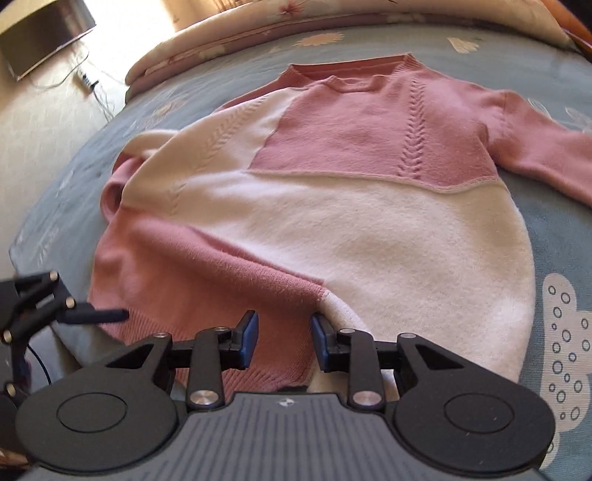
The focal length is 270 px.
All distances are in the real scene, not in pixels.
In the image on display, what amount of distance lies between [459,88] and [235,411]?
15.79 inches

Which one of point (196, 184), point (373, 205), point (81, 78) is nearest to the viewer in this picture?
point (373, 205)

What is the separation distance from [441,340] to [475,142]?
15.3cm

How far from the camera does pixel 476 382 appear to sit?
5.3 cm

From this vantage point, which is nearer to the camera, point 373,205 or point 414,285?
point 414,285

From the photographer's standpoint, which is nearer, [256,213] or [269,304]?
[269,304]

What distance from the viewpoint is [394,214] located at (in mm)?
193

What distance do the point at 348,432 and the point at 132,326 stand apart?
0.23 meters

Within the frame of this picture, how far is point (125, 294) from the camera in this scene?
0.24m

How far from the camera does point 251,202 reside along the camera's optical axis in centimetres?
24.8

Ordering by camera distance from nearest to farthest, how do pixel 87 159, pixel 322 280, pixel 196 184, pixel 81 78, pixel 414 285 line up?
pixel 414 285 → pixel 322 280 → pixel 196 184 → pixel 87 159 → pixel 81 78

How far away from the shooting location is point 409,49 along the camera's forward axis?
1.296 feet

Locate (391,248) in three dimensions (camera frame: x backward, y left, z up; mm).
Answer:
(-179, -72, 4)

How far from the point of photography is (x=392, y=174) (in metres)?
0.21

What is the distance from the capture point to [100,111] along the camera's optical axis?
1.43 m

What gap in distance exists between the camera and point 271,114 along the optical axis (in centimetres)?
34.3

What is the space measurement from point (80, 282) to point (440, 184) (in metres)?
0.45

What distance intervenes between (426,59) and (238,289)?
0.50 m

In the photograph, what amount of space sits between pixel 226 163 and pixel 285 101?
0.491ft

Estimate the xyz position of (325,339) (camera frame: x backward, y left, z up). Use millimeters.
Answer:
(-104, -15, -33)

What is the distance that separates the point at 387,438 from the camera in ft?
0.14

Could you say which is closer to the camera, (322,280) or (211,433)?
(211,433)

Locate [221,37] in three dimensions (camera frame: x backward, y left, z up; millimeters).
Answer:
(-808, 255, 847)
